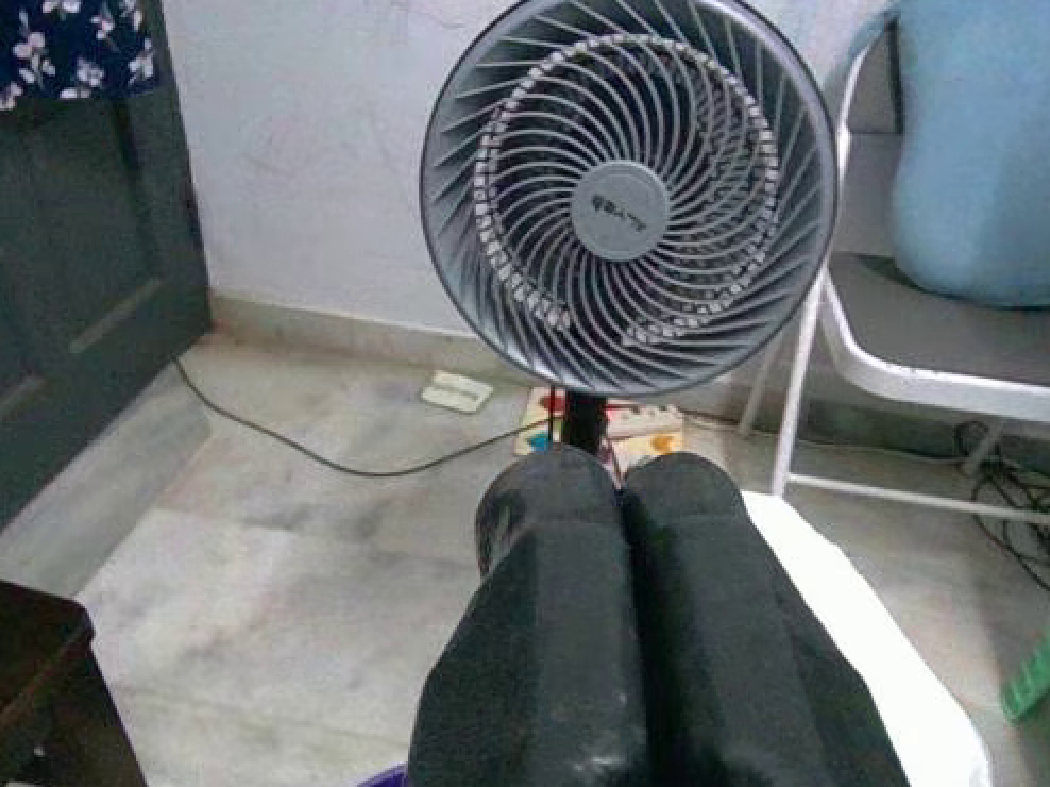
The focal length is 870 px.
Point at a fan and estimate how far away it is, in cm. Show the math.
Position in the image: (630, 188)
Endpoints: (519, 2), (737, 362)
Span in pixels = √((737 − 519)² + (362 − 2)²) = 421 px
Physical span ≈ 25.2 cm
Depth = focal length × physical span / span in pixels = 870 × 25.2 / 421 = 52.1 cm
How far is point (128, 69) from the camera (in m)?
1.058
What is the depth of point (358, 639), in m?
1.060
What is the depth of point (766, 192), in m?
0.517
